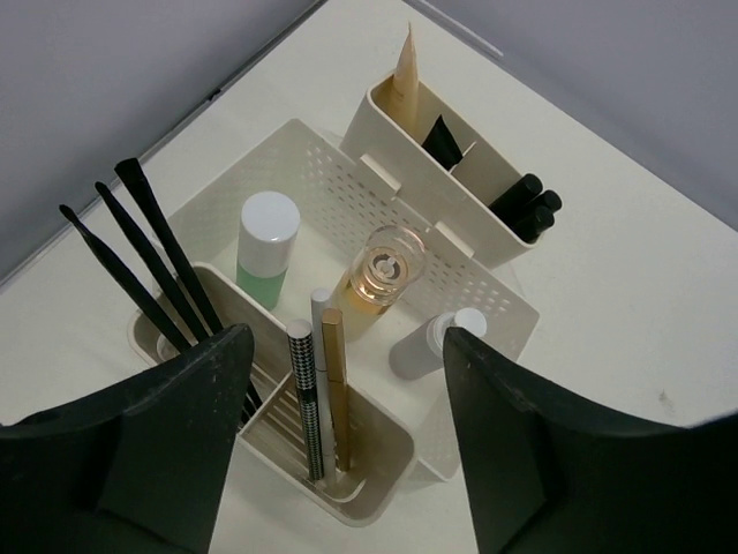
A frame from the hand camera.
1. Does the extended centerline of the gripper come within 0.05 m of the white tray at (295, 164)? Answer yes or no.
no
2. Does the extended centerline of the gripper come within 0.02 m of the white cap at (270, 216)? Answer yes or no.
no
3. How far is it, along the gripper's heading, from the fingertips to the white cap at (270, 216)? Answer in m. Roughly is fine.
about 0.08 m
